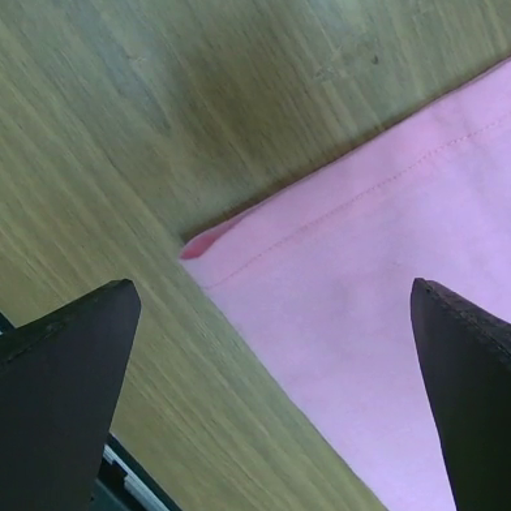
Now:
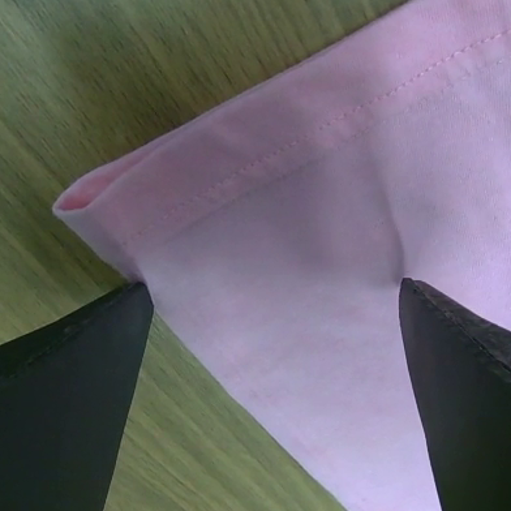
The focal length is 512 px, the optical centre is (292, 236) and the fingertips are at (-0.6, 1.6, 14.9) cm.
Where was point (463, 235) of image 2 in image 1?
[457, 272]
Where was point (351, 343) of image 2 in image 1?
[380, 357]
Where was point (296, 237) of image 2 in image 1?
[337, 276]
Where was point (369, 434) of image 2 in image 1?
[400, 436]
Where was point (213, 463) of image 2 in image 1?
[276, 462]
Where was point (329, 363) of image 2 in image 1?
[364, 373]
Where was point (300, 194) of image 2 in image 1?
[339, 245]
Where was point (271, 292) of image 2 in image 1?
[321, 317]
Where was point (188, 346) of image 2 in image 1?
[261, 360]
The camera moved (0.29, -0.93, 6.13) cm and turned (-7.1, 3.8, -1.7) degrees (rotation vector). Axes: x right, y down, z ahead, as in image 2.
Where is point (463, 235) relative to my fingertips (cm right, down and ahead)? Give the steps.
In image 1: (457, 272)
Lens distortion: small
Corrected for the turn = (457, 272) rotated by (7.1, -3.8, 1.7) degrees = (420, 213)
Shift in x = 420 - 463 = -43 px
Pixels from centre = 420 - 292 = 128 px
Depth = (focal length × move right - pixels from centre × move ahead) / shift = (512 × 0.29 - 128 × 6.13) / (-43) = (148.48 - 784.64) / (-43) = -636.16 / (-43) = 14.8 cm
Right of the camera = (x - centre x) × depth / focal length = (463 - 292) × 14.8 / 512 = 4.9 cm
Down from the camera = (y - centre y) × depth / focal length = (235 - 236) × 14.8 / 512 = 0.0 cm
From the fingertips = (right, down, depth) - fingertips = (4.9, 0.0, 14.8) - (-0.6, 1.6, 14.9) = (5.5, -1.6, -0.1) cm
Between the fingers? no
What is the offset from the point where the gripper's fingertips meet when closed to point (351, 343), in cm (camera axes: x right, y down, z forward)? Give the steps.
In image 1: (380, 357)
Lens distortion: small
Corrected for the turn = (380, 357) rotated by (7.1, -3.8, 1.7) degrees = (341, 293)
Shift in y = 293 - 343 = -50 px
Pixels from centre = 293 - 236 = 57 px
Depth = (focal length × move down - pixels from centre × move ahead) / shift = (512 × (-0.93) - 57 × 6.13) / (-50) = (-476.16 - 349.41) / (-50) = -825.57 / (-50) = 16.5 cm
Right of the camera = (x - centre x) × depth / focal length = (351 - 292) × 16.5 / 512 = 1.9 cm
Down from the camera = (y - centre y) × depth / focal length = (343 - 236) × 16.5 / 512 = 3.4 cm
From the fingertips = (right, down, depth) - fingertips = (1.9, 3.4, 16.5) - (-0.6, 1.6, 14.9) = (2.5, 1.8, 1.6) cm
Between the fingers? no
